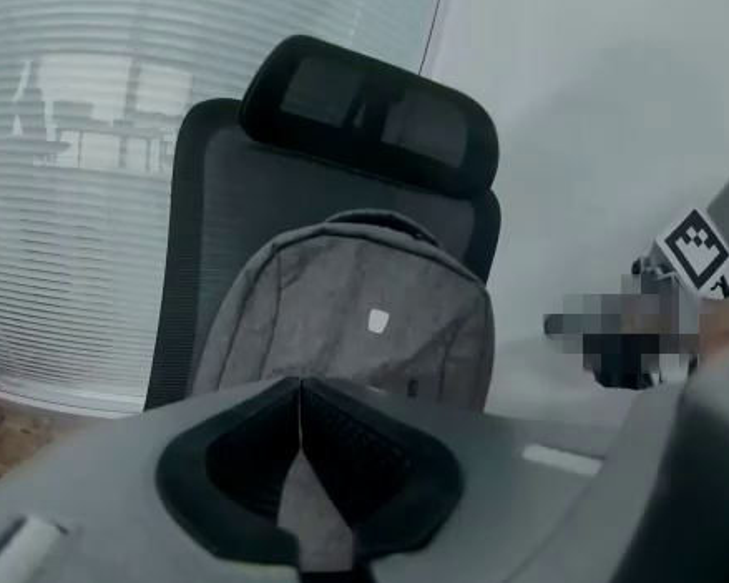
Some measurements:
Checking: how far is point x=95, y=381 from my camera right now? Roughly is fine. 426 millimeters.
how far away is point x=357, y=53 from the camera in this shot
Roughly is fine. 284 millimeters.
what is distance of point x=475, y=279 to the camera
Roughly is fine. 307 millimeters.
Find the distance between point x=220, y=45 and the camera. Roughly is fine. 233 millimeters.
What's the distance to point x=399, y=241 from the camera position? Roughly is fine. 272 millimeters.
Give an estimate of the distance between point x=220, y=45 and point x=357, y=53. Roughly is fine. 220 millimeters.
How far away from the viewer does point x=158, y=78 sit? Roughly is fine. 213 millimeters.
